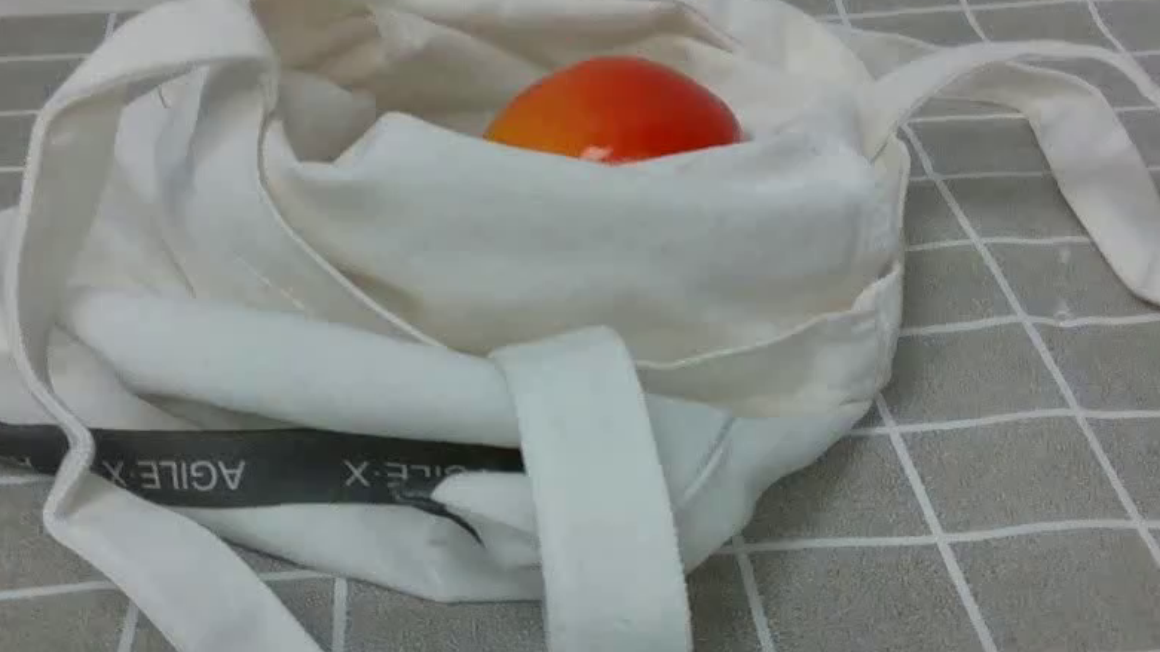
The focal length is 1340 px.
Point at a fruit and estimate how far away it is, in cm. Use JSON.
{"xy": [612, 112], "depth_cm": 33.7}
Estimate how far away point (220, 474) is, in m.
0.301
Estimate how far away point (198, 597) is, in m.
0.284
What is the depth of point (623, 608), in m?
0.226
